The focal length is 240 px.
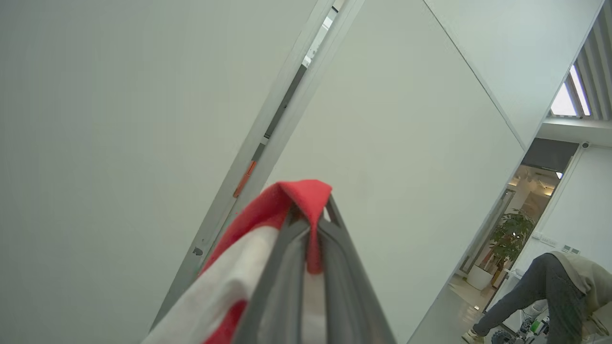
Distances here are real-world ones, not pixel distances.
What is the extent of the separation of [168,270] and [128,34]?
46.0 centimetres

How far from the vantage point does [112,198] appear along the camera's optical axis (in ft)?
1.39

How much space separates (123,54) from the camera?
14.53 inches

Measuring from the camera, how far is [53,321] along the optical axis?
0.43 metres

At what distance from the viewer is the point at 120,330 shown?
492mm

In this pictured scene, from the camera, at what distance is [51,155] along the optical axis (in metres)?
0.37

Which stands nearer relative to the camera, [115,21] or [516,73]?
[115,21]

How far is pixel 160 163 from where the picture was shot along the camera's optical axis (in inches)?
17.45

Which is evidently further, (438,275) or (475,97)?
(438,275)

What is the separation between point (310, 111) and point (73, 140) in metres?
0.44

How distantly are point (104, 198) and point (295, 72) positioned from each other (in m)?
0.44

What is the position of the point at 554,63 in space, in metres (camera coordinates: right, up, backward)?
(0.900, 0.389, -0.798)

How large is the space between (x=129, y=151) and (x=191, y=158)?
10.5 centimetres

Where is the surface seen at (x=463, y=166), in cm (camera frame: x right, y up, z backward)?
(56.5, 1.8, -83.2)

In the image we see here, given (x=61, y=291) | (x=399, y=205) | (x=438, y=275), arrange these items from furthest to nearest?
(x=438, y=275)
(x=399, y=205)
(x=61, y=291)

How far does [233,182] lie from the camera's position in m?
0.52

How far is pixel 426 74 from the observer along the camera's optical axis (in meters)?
0.64

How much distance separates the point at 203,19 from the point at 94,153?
11.81 inches

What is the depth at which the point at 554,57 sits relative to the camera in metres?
0.79

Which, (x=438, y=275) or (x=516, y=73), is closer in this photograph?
(x=516, y=73)

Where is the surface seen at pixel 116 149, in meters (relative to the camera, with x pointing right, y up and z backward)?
(-0.335, 0.038, -0.406)

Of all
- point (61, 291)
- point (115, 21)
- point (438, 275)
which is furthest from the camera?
point (438, 275)

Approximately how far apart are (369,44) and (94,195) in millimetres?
645
